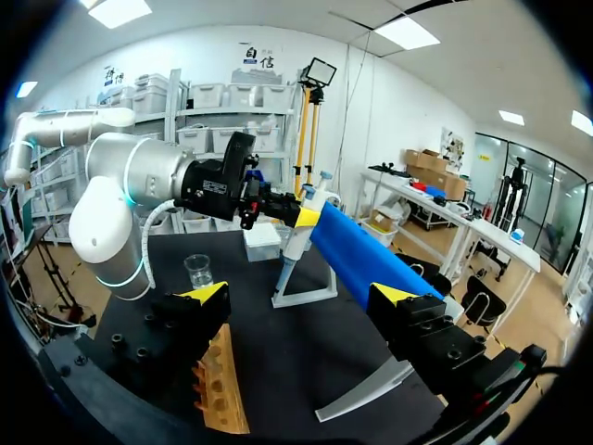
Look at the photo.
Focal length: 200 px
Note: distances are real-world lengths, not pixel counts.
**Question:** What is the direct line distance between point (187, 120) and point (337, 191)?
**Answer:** approximately 7.1 ft

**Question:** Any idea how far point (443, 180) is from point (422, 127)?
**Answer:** approximately 4.0 ft

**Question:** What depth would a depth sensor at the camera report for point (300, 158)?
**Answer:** approximately 5.7 ft

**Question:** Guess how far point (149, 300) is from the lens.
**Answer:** approximately 1.2 ft

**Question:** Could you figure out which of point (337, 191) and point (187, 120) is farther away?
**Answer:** point (337, 191)

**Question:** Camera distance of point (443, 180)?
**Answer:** approximately 7.7 ft

